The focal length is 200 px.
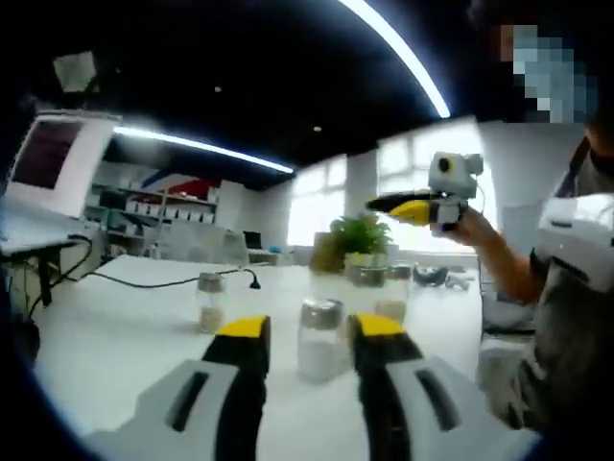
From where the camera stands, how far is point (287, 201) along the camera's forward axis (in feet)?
16.32

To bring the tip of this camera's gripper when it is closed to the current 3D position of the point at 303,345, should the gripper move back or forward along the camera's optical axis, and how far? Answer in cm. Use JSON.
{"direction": "forward", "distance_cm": 6.4}

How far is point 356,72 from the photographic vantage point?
73.49 inches

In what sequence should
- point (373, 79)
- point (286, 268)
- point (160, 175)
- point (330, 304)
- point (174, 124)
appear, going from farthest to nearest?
point (160, 175)
point (174, 124)
point (373, 79)
point (286, 268)
point (330, 304)

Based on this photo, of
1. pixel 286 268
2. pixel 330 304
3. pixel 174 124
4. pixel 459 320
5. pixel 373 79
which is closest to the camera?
pixel 330 304

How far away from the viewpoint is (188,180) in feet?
14.65

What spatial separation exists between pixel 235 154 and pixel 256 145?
0.54 m

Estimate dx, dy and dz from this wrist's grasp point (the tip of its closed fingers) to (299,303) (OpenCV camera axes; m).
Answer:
(-0.028, 0.145, 0.374)

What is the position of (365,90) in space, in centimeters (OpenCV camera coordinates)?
(72.3, -185.0, 216.8)

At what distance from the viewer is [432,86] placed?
1.42 metres

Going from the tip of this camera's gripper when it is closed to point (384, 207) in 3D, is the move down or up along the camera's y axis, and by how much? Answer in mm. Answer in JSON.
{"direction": "up", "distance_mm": 77}

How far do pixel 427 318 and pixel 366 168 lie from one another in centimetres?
313.6

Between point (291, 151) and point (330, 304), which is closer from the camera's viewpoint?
point (330, 304)

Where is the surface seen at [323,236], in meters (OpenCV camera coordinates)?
(0.080, 0.054, 1.280)

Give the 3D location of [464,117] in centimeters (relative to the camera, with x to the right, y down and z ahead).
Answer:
(212.3, -152.9, 183.4)

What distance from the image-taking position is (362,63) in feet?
5.61

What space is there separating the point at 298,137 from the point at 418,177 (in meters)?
2.28

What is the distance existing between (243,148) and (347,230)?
375.9 centimetres

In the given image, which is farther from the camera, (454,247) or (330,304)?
(454,247)

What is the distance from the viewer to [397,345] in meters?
0.07

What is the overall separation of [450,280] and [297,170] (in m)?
4.51

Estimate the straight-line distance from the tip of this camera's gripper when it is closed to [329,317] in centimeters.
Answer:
8.0

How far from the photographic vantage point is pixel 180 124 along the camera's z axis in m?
2.86

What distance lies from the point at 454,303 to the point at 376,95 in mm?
2741

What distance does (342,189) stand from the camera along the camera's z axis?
11.763 feet

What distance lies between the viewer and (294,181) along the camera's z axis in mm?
4872

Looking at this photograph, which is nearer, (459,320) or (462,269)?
(459,320)
